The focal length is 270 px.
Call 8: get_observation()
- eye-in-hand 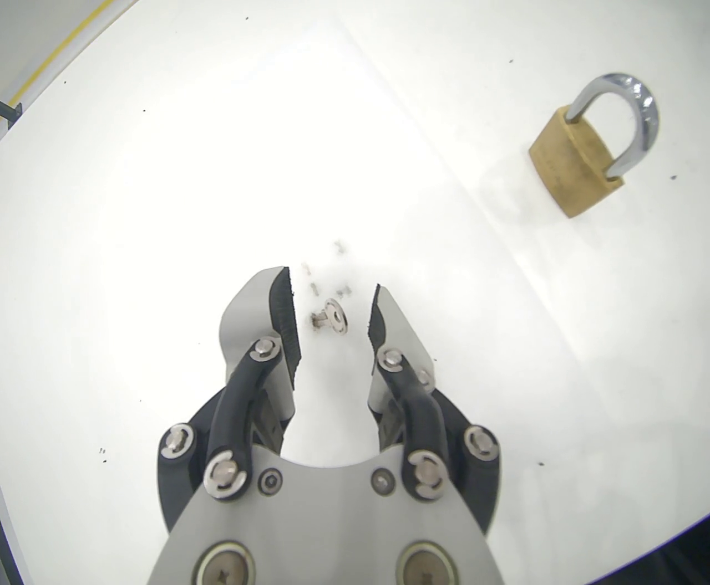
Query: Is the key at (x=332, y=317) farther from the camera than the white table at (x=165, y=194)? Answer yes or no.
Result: No.
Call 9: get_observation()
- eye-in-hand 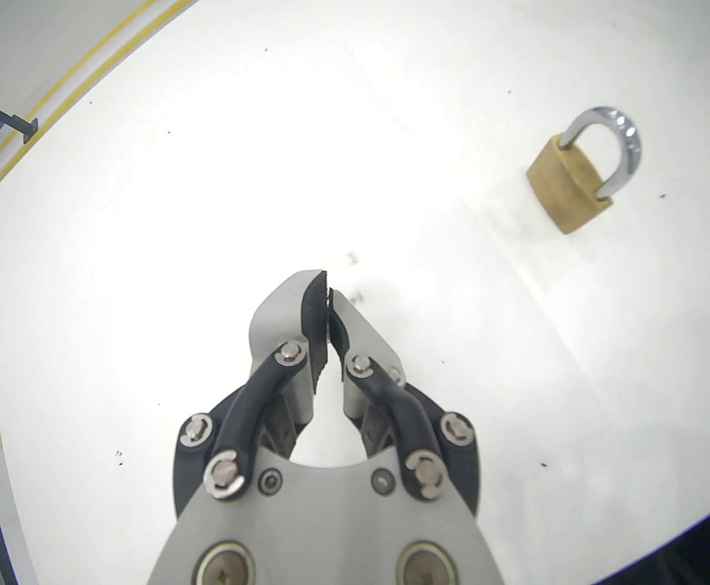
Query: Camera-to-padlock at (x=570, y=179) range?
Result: 12 centimetres.
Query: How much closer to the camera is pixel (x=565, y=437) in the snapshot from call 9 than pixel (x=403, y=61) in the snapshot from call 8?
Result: 4 centimetres.
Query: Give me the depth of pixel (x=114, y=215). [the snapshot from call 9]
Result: 24 centimetres.
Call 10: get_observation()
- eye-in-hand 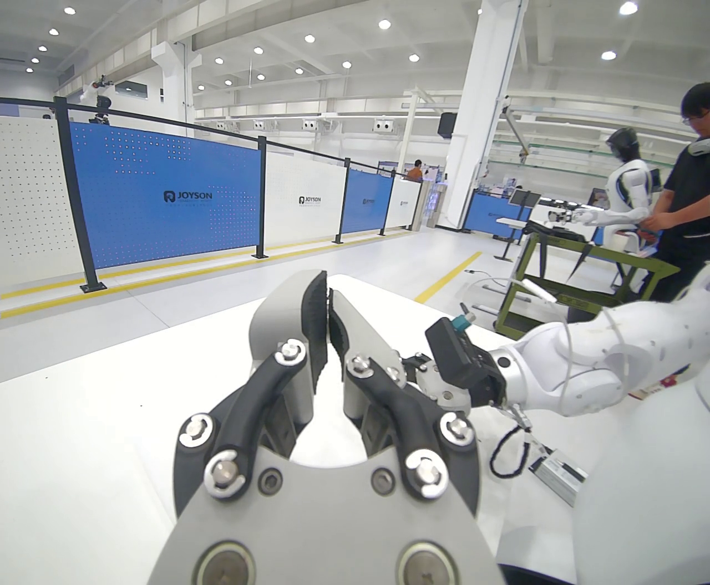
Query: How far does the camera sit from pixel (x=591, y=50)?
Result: 455 centimetres.
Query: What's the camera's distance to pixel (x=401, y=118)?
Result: 608 centimetres.
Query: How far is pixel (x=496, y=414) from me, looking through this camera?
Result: 42 centimetres.
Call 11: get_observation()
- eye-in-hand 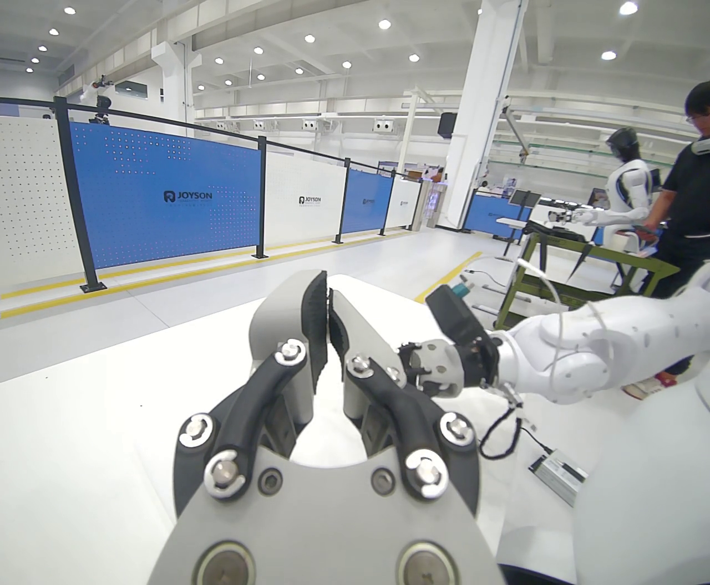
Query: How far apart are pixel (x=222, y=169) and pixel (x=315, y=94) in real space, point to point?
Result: 589 centimetres.
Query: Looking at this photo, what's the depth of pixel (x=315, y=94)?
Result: 650 centimetres.
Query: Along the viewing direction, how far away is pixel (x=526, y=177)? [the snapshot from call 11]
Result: 575 centimetres.
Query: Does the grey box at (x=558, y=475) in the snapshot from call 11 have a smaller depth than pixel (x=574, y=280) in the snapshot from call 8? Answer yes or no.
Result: No.
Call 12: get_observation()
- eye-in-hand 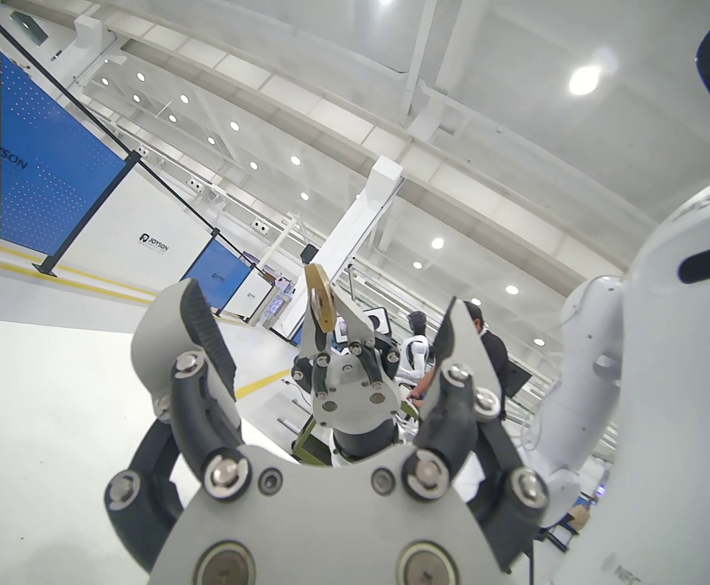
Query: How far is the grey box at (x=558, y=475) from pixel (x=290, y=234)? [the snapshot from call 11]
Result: 295 centimetres.
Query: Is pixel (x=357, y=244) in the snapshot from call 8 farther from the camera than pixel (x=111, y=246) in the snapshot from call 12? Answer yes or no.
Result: No.
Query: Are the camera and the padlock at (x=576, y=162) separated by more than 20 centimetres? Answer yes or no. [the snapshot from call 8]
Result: No.
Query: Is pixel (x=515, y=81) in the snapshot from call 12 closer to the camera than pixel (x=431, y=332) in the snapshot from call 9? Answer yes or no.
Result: No.
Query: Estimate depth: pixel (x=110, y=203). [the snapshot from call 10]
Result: 167 centimetres.
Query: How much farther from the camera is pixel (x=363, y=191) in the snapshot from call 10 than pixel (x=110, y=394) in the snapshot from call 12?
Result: 362 centimetres.
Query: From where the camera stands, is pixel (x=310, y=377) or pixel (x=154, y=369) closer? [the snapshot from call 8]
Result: Pixel (x=310, y=377).
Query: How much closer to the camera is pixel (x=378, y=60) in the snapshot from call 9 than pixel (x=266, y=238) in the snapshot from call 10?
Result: 267 centimetres.
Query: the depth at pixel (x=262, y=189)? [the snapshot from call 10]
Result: 259 centimetres.
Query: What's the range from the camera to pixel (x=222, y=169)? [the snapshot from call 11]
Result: 220 centimetres.
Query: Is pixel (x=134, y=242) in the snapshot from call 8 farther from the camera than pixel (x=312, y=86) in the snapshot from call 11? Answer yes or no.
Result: No.
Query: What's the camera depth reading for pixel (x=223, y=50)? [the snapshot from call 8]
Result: 21 centimetres.
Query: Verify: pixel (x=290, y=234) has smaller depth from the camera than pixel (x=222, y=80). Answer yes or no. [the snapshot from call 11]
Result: Yes.
